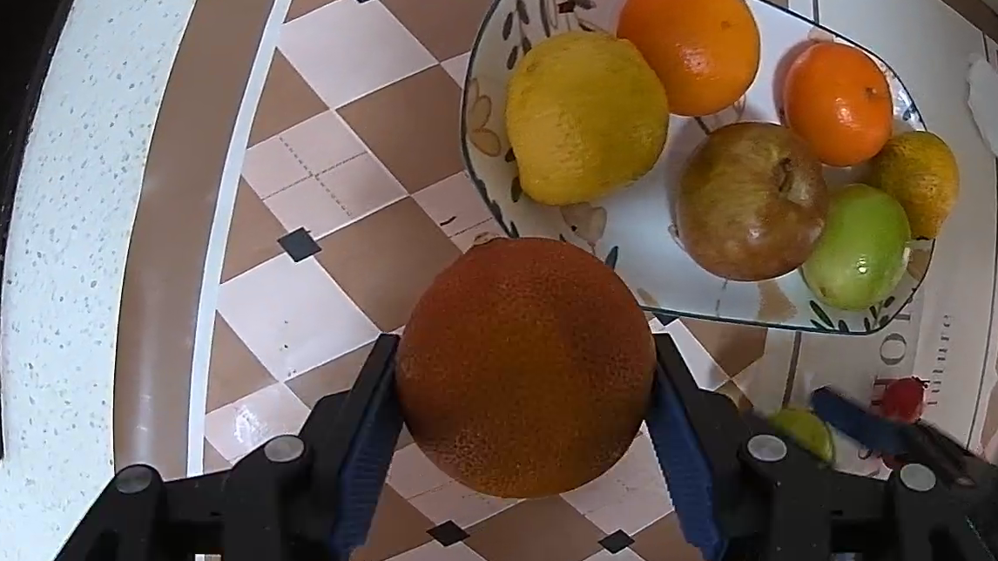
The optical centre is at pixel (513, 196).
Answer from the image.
### Measured from the camera, what are the coordinates of the green apple along x right, y forward, z up? Please use cm.
(14.9, 20.2, -1.9)

### Relative to the camera, what is the 3D location of the lemon? Give three values in cm along the axes x right, y forward, z up.
(2.1, 17.2, 2.9)

### Roughly where is the pomegranate relative to the camera, in cm? Use x right, y forward, z up for the axes and give x, y, z.
(8.4, 18.3, 0.2)

